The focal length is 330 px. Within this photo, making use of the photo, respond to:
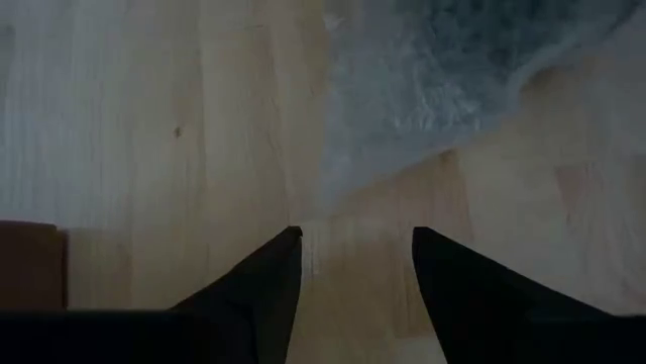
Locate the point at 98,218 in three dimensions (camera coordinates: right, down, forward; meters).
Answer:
(-0.123, 0.018, 0.176)

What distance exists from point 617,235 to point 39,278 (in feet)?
0.875

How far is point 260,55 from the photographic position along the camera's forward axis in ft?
0.613

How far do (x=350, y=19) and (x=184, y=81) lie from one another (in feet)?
0.336

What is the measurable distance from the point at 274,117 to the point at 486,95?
0.360 feet

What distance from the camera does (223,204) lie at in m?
0.169

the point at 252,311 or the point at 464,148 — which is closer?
the point at 252,311

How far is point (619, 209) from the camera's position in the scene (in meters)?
0.146

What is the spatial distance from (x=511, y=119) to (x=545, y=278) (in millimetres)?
76

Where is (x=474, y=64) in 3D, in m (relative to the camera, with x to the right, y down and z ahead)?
(0.076, -0.062, 0.166)

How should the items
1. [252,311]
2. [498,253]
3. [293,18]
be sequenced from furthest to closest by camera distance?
[293,18], [498,253], [252,311]

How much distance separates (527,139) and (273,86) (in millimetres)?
134

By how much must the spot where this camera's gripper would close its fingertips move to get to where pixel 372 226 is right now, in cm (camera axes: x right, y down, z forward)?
(1.3, 0.1, 4.8)

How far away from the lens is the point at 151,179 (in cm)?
17.7

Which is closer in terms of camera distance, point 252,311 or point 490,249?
point 252,311

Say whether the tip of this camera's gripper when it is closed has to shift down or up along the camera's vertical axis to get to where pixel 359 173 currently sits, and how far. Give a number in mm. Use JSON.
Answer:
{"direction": "up", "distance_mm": 25}

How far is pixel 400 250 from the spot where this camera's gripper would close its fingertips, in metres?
0.052

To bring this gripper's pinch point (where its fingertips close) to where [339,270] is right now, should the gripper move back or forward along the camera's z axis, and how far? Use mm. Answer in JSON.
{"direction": "forward", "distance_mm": 46}

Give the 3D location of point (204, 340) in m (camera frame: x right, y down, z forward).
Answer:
(-0.015, 0.019, 0.040)

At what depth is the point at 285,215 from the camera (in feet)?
0.539

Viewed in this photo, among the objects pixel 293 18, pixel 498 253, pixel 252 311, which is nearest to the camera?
pixel 252 311

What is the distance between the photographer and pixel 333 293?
0.153 m

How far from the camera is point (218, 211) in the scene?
0.169 meters

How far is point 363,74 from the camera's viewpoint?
176 mm

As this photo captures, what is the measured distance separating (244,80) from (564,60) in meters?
0.168

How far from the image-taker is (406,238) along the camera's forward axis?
0.508ft
